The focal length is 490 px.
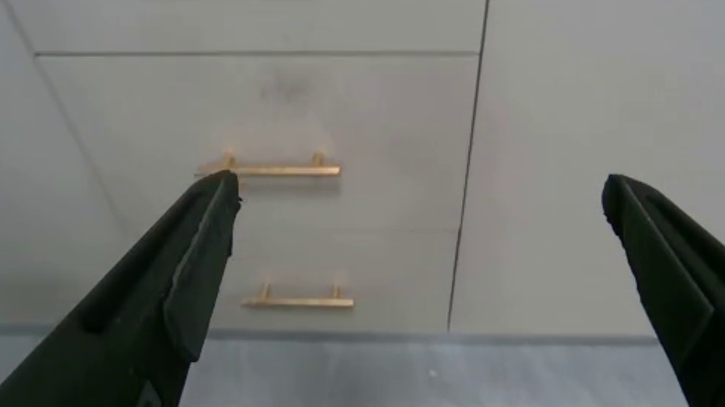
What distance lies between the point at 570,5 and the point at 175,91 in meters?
0.38

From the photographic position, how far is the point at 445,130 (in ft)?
1.67

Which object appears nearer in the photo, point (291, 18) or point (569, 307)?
point (291, 18)

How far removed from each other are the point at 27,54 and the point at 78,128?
8.6cm

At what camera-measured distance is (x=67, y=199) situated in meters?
0.60

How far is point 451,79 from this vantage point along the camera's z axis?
1.526 ft

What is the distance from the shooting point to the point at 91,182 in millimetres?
578

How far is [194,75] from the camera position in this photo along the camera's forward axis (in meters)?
0.47

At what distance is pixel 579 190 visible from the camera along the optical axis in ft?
1.84

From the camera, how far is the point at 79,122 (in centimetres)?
51.7

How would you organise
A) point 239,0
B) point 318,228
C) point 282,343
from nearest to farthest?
point 239,0
point 318,228
point 282,343

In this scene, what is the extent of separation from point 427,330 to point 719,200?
1.468ft

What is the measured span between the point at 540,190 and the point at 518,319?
0.958 ft

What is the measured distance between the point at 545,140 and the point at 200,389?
25.20 inches

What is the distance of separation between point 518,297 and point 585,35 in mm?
418

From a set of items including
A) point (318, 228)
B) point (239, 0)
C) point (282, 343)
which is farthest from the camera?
point (282, 343)

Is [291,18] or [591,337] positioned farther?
[591,337]

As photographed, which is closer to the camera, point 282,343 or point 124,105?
point 124,105

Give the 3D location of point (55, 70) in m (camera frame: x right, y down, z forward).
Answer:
(-0.288, -0.126, 0.475)

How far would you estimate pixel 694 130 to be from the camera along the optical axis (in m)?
0.50

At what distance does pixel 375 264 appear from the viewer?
2.205ft

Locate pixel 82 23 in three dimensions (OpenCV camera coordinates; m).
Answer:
(-0.244, -0.158, 0.439)

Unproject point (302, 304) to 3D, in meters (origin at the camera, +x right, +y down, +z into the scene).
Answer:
(-0.086, 0.147, 0.717)
